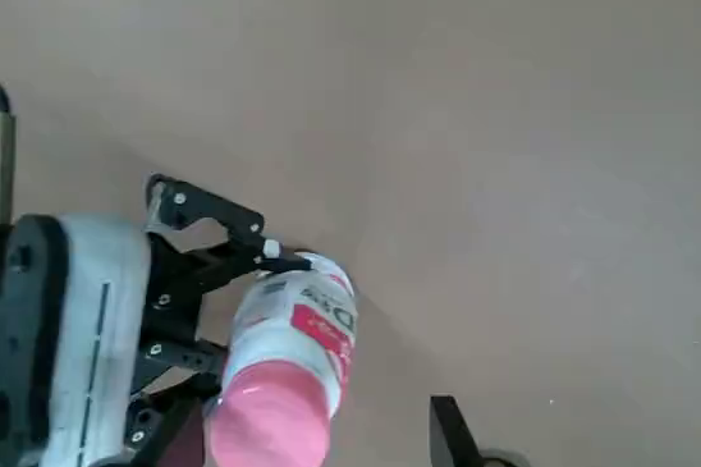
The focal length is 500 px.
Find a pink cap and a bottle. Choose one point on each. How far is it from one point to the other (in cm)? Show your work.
Pink cap: at (270, 427), depth: about 15.1 cm
Bottle: at (284, 383), depth: about 15.7 cm
Gap in the image plane: about 1.2 cm
Depth gap = 15.7 - 15.1 = 0.6 cm
Straight-line distance = sqrt(gap in the image plane^2 + depth gap^2) = sqrt(1.2^2 + 0.6^2) = 1.3 cm
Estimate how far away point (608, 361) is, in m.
0.359
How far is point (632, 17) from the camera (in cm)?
33.2
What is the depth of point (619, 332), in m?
0.356
